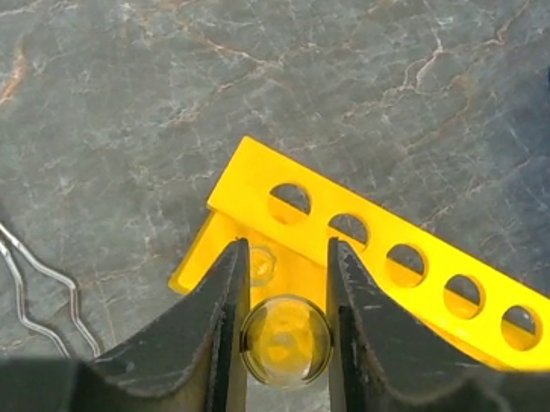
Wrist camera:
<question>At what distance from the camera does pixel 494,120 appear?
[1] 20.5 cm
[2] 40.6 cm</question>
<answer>2</answer>
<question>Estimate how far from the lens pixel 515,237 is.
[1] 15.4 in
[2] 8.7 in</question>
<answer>1</answer>
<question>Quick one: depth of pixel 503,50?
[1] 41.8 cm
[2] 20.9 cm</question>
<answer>1</answer>
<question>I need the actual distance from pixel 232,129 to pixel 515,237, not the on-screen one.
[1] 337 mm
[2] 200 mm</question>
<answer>2</answer>
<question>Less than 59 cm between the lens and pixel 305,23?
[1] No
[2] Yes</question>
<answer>2</answer>
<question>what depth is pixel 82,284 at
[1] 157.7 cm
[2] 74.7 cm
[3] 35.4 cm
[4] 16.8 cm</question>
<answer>3</answer>
